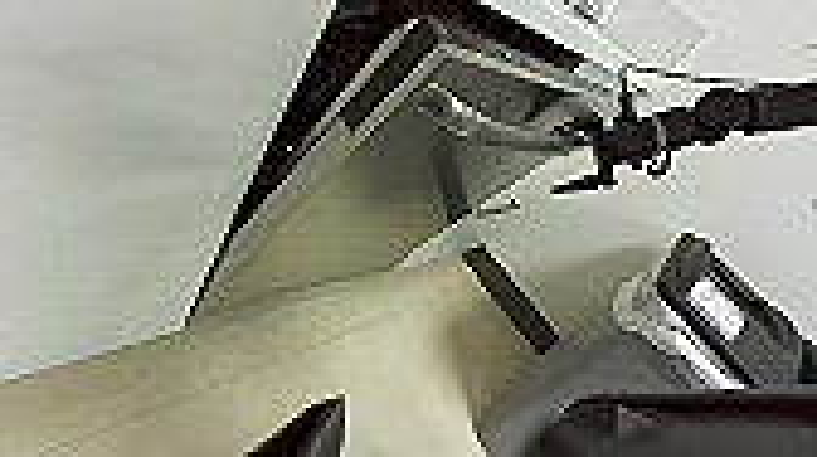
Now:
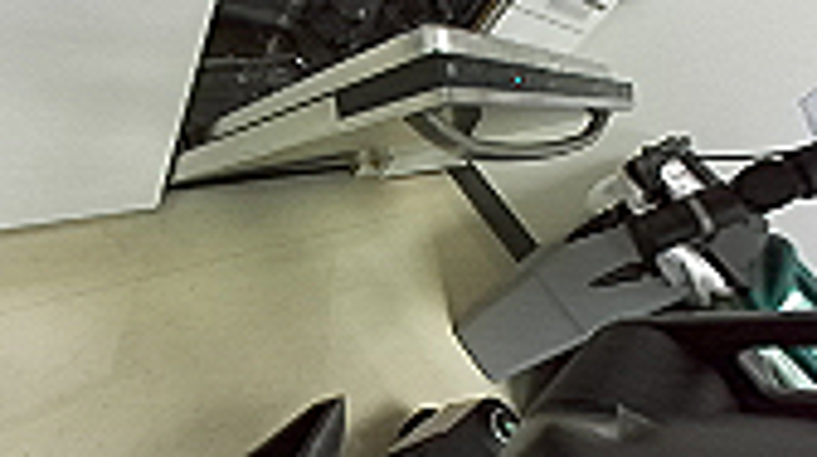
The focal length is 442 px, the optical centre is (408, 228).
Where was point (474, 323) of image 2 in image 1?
[495, 423]
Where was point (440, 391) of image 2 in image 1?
out of view
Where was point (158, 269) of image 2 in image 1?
[178, 393]
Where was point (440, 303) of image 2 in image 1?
[459, 401]
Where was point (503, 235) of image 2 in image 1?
[519, 319]
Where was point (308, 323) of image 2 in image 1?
hidden
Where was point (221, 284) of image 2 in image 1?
[242, 403]
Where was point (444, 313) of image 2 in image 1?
[469, 413]
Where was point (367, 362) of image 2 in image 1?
out of view
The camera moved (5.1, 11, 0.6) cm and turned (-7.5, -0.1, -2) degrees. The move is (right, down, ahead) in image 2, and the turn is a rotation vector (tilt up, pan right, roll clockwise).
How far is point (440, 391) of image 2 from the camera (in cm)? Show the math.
Match in image 1: out of view, so can't triangulate
Estimated depth: about 110.5 cm
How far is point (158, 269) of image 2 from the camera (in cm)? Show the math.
Match in image 1: (178, 393)
Lens distortion: small
Without the rotation = (178, 393) rotated by (7.5, 0.1, 2) degrees = (183, 322)
Shift in y = 322 - 269 = 53 px
Pixels from centre = 322 - 228 = 94 px
Depth = (focal length * move down - pixels from centre * move ahead) / shift = (442 * 11 - 94 * 0.6) / 53 = (4862 - 56.4) / 53 = 4805.6 / 53 = 90.7 cm
